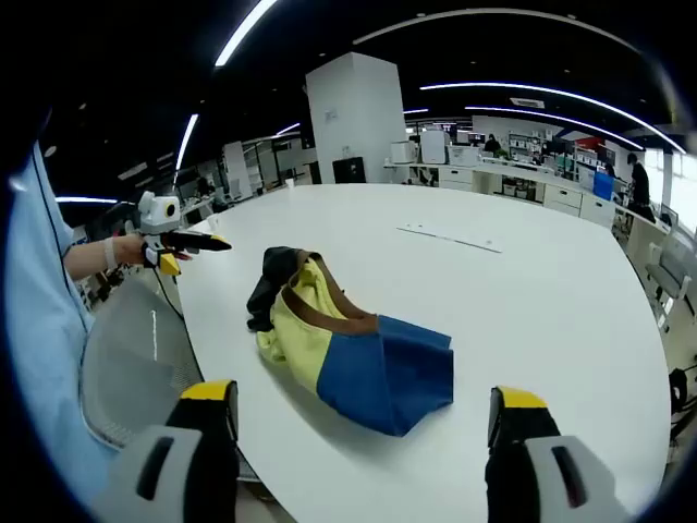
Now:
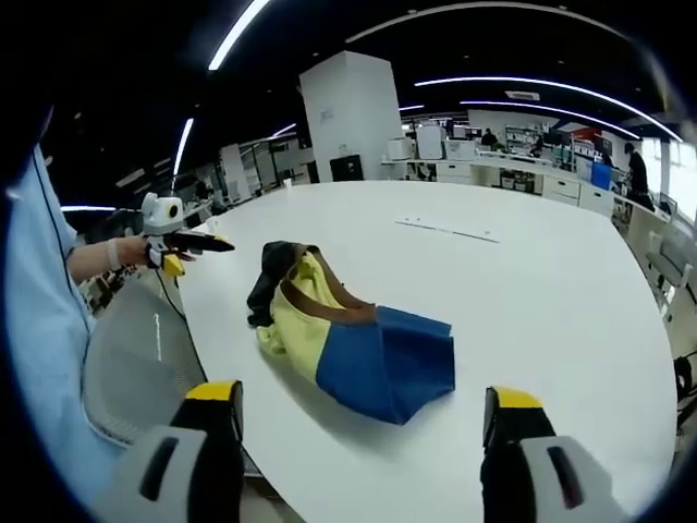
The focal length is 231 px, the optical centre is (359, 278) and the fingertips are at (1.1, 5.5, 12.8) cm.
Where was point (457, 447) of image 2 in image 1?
[457, 456]
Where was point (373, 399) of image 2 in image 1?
[373, 411]
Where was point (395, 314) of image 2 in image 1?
[397, 324]
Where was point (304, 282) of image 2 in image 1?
[305, 290]
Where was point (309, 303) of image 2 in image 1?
[311, 312]
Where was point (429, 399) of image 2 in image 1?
[428, 411]
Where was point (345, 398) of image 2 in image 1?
[346, 409]
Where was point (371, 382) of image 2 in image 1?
[372, 394]
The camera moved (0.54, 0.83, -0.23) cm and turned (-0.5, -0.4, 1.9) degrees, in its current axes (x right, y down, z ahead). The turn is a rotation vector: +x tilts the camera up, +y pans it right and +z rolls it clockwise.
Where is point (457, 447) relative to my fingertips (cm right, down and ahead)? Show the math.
Match in image 1: (457, 456)
Lens distortion: too large to triangulate
Depth by eye ~ 15.0 cm
Right of the camera ~ 8.7 cm
Down from the camera ~ 14.9 cm
Offset = (right, down, depth) - fingertips = (8.7, 14.9, 15.0) - (1.1, 5.5, 12.8) = (7.6, 9.4, 2.2) cm
Is that point where the fingertips would close? no
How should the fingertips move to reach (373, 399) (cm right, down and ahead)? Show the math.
Match in image 1: (373, 411)
Lens distortion: too large to triangulate
Depth by eye ~ 15.8 cm
Right of the camera ~ 1.0 cm
Down from the camera ~ 9.1 cm
Offset = (right, down, depth) - fingertips = (1.0, 9.1, 15.8) - (1.1, 5.5, 12.8) = (-0.1, 3.6, 3.0) cm
Is that point where the fingertips would close? no
